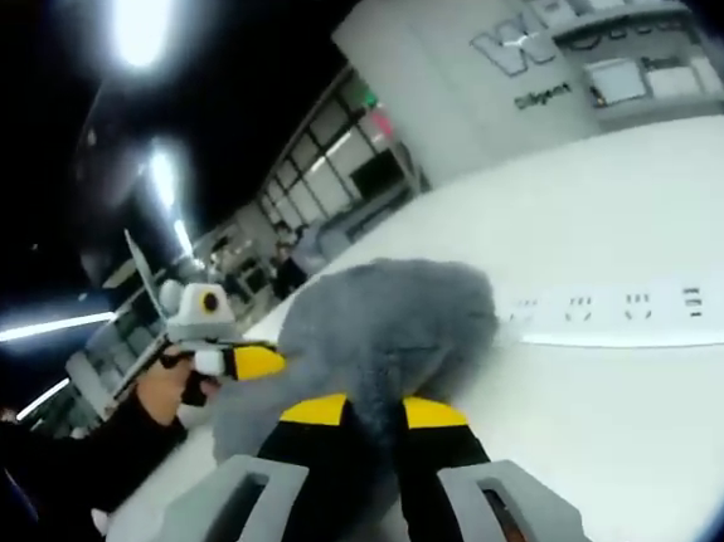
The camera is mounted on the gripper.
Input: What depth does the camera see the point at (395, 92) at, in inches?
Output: 81.8
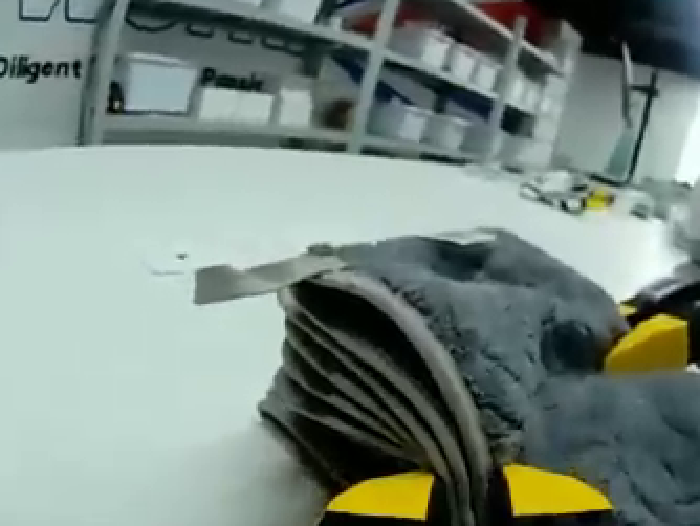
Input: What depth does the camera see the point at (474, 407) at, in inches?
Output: 4.1
